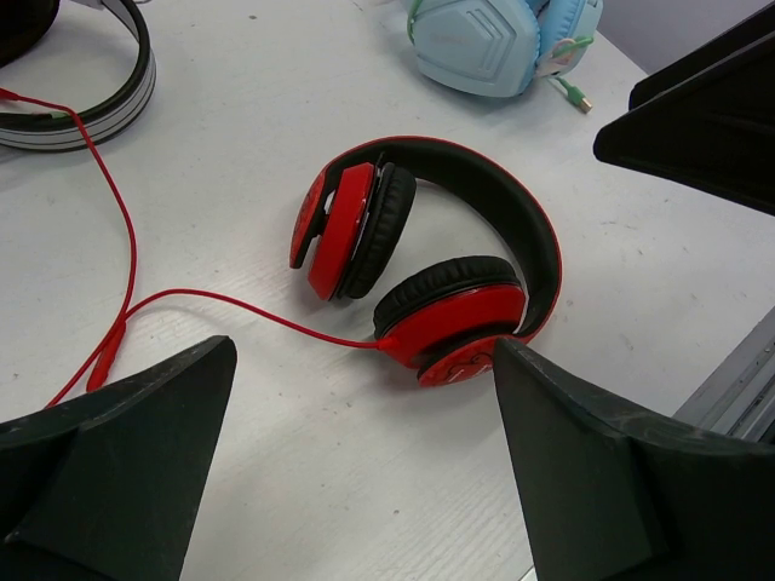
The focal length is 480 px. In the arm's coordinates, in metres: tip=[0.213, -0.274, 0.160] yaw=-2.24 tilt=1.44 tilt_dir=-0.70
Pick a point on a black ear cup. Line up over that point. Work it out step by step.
Black ear cup: pixel (391, 200)
Where the gripper would land: (305, 453)
Gap right in the image ≈ 0.025 m
Gap up in the image ≈ 0.114 m
Image right, in the arm's axes = (cos(yaw), sin(yaw)) = (cos(-2.24), sin(-2.24)) = (-0.620, -0.784)
Image up, in the arm's axes = (-sin(yaw), cos(yaw)) = (0.784, -0.620)
Move = gap right × image right + gap up × image up = 0.025 × (-0.620, -0.784) + 0.114 × (0.784, -0.620) = (0.074, -0.090) m
Goal = tip + move = (0.213, -0.274) + (0.074, -0.090) = (0.287, -0.364) m
Distance to move = √(0.074² + (-0.090)²) = 0.117 m
Already lined up (within 0.02 m)? 0.117 ≥ 0.02, so no
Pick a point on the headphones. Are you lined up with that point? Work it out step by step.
Headphones: pixel (480, 47)
Where the gripper would land: (305, 453)
Gap right in the image ≈ 0.108 m
Gap up in the image ≈ 0.318 m
Image right, in the arm's axes = (cos(yaw), sin(yaw)) = (cos(-2.24), sin(-2.24)) = (-0.620, -0.784)
Image up, in the arm's axes = (-sin(yaw), cos(yaw)) = (0.784, -0.620)
Move = gap right × image right + gap up × image up = 0.108 × (-0.620, -0.784) + 0.318 × (0.784, -0.620) = (0.182, -0.282) m
Goal = tip + move = (0.213, -0.274) + (0.182, -0.282) = (0.395, -0.556) m
Distance to move = √(0.182² + (-0.282)²) = 0.336 m
Lined up (within 0.02 m)? 0.336 ≥ 0.02, so no
